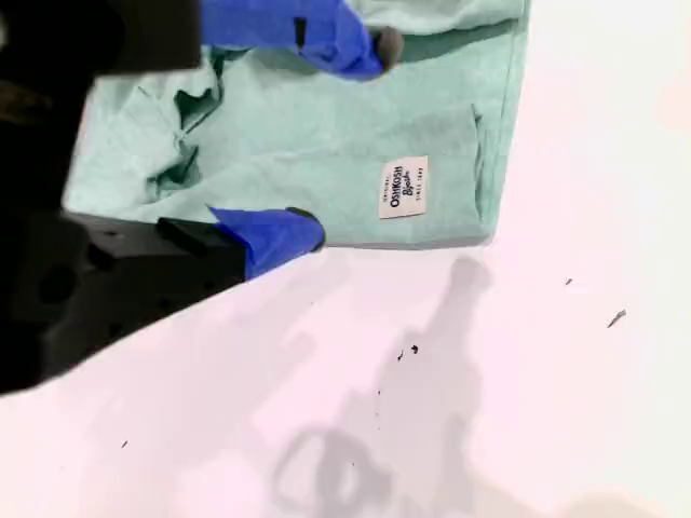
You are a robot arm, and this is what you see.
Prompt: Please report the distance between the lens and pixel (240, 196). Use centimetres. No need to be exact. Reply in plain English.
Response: Relative to the camera, pixel (240, 196) sits at a depth of 19 centimetres.

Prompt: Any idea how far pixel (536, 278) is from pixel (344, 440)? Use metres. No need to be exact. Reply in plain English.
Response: Pixel (536, 278) and pixel (344, 440) are 0.10 metres apart.

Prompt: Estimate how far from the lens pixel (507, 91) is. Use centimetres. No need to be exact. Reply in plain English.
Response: Relative to the camera, pixel (507, 91) sits at a depth of 14 centimetres.

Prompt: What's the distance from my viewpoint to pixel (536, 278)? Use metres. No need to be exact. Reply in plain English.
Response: Measured from the camera, pixel (536, 278) is 0.13 metres away.

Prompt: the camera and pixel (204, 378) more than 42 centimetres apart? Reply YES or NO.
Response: NO

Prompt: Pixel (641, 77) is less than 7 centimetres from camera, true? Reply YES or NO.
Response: NO

